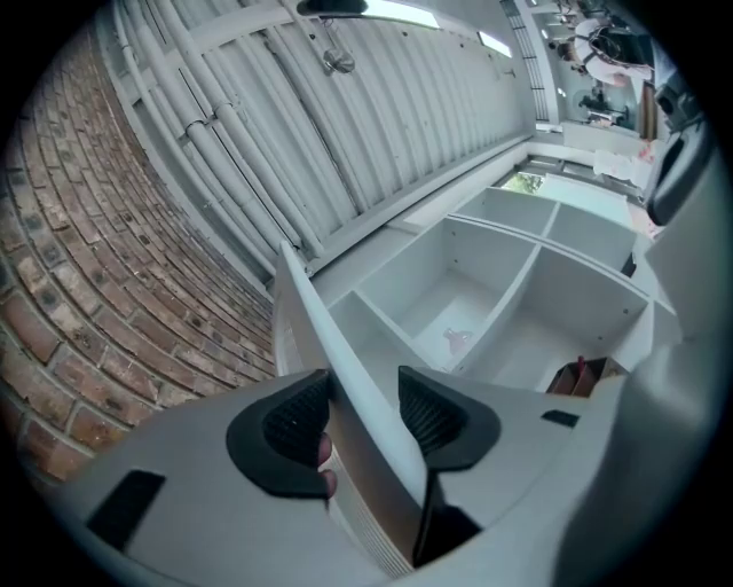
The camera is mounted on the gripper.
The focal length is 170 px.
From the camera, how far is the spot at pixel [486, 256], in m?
0.485 m.
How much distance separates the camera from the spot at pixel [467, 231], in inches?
19.3 in.
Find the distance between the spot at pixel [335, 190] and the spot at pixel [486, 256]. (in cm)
118.8 cm.
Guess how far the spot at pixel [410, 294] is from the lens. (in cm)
60.7 cm.
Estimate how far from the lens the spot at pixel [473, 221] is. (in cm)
45.8 cm.
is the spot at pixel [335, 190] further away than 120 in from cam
Nope.
